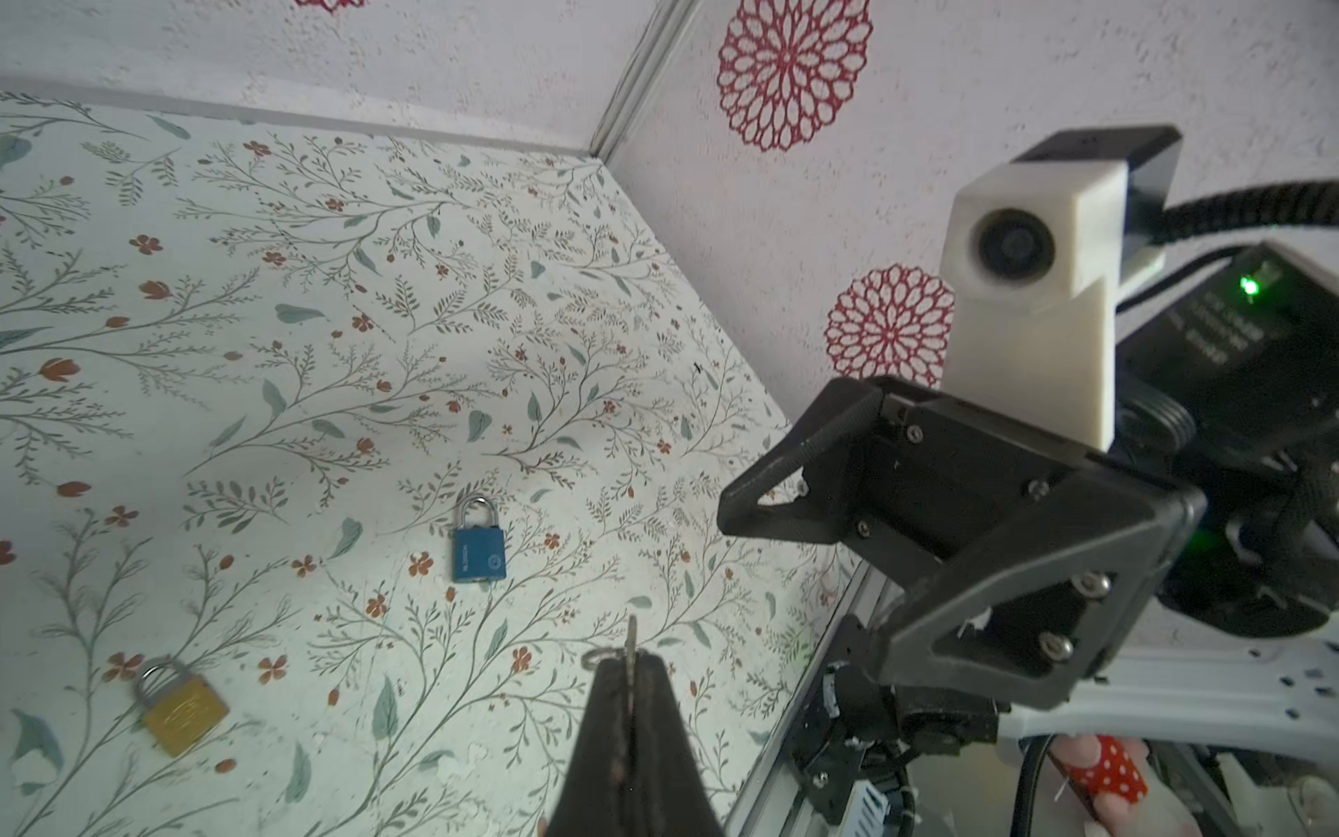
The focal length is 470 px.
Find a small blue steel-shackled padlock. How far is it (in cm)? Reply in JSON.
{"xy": [481, 545], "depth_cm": 34.9}
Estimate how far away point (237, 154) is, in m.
0.419
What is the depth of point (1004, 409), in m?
0.162
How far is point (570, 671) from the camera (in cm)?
35.3
